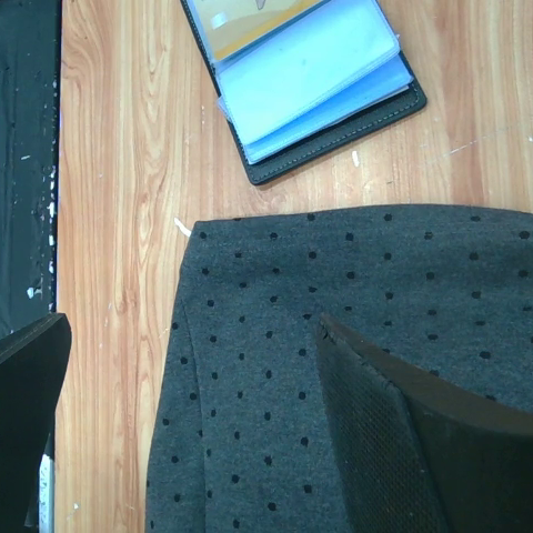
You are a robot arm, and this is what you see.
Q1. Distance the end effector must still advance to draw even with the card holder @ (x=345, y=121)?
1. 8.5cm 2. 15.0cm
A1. 2

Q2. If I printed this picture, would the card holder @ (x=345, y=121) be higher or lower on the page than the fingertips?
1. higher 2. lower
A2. 1

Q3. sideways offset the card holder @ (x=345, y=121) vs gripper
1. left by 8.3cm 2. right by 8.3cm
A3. 2

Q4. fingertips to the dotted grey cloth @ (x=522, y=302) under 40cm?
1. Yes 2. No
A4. 1

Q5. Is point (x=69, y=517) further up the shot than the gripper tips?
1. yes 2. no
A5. 2

